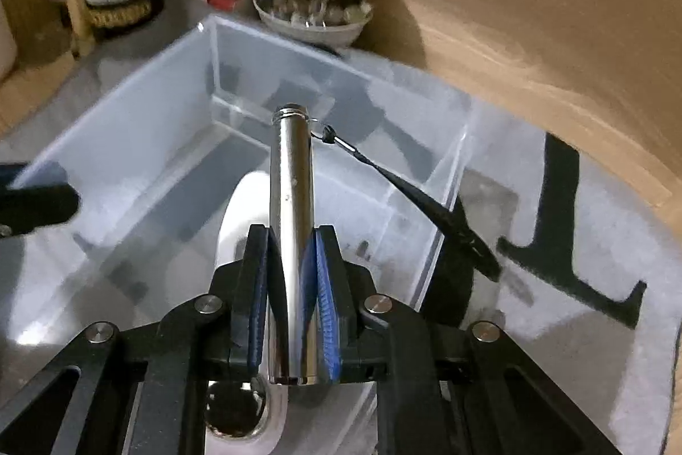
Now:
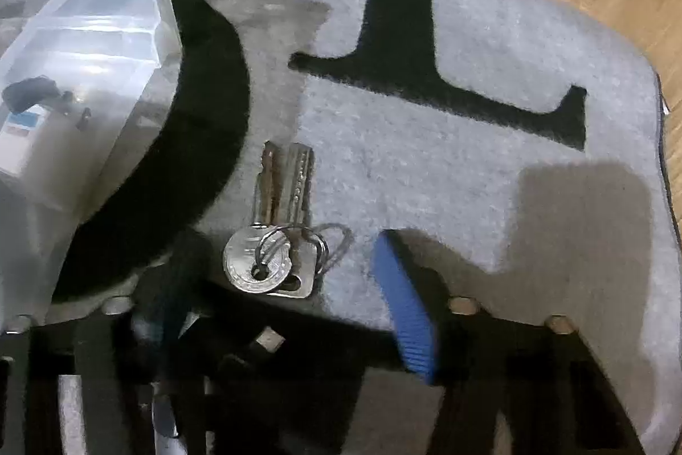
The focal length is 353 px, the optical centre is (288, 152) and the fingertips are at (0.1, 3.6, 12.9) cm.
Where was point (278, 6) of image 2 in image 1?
[488, 188]
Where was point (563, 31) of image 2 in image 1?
[646, 240]
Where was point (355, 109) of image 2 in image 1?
[529, 290]
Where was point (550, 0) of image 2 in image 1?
[643, 210]
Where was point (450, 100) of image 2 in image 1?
[575, 288]
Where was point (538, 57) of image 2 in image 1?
[626, 259]
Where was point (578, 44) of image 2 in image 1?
[652, 251]
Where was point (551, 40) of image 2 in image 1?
[637, 246]
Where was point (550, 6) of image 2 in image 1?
[643, 219]
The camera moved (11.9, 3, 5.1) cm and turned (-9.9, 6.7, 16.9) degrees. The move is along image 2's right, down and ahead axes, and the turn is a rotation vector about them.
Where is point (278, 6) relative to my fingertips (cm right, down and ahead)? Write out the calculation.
Match in image 1: (488, 188)
Lens distortion: too large to triangulate
Depth ≈ 18.6 cm
Right of the camera ≈ -0.6 cm
Down from the camera ≈ -8.1 cm
From the fingertips = (right, down, depth) - fingertips = (-0.6, -8.1, 18.6) - (0.1, 3.6, 12.9) = (-0.7, -11.7, 5.7) cm
If I closed now, would that point be between the fingertips? no
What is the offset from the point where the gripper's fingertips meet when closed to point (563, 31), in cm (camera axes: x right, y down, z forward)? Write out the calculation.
Match in image 1: (646, 240)
Lens distortion: too large to triangulate
Depth ≈ 16.5 cm
Right of the camera ≈ 17.7 cm
Down from the camera ≈ -7.8 cm
From the fingertips = (right, down, depth) - fingertips = (17.7, -7.8, 16.5) - (0.1, 3.6, 12.9) = (17.6, -11.4, 3.6) cm
If I closed now, would that point be between the fingertips? no
